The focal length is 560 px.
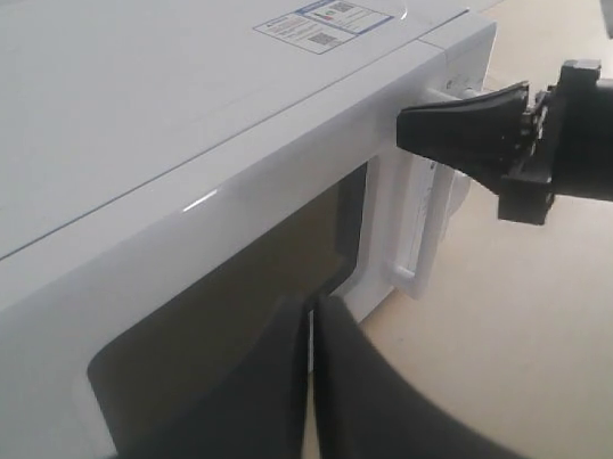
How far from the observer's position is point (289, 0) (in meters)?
0.39

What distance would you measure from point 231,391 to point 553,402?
41.1 centimetres

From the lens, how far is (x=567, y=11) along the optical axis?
3.353 ft

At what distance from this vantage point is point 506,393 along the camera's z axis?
43.0cm

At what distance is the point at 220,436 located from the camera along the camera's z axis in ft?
0.21

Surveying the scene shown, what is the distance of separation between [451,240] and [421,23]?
0.26 meters

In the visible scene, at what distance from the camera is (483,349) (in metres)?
0.46

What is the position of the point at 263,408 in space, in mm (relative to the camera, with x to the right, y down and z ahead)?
(-5, 23, 72)

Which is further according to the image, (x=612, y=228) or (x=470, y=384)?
(x=612, y=228)

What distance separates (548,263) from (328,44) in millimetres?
325

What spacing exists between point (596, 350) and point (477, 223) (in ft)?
0.55

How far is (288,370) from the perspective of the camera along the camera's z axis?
0.08 metres

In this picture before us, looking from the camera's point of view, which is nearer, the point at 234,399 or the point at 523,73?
the point at 234,399

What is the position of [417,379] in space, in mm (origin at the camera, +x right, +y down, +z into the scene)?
(86, 117, 440)

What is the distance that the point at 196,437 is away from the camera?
0.07m

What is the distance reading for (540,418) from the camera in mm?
414

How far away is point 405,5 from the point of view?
1.260ft

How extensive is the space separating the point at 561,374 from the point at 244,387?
0.43 meters

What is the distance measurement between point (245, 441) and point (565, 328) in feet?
1.56

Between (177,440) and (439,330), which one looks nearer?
(177,440)

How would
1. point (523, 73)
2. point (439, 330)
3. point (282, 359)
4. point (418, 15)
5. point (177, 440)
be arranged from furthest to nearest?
point (523, 73), point (439, 330), point (418, 15), point (282, 359), point (177, 440)

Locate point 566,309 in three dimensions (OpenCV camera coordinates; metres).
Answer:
(0.226, 0.069, 0.491)

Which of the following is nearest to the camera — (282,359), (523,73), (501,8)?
(282,359)
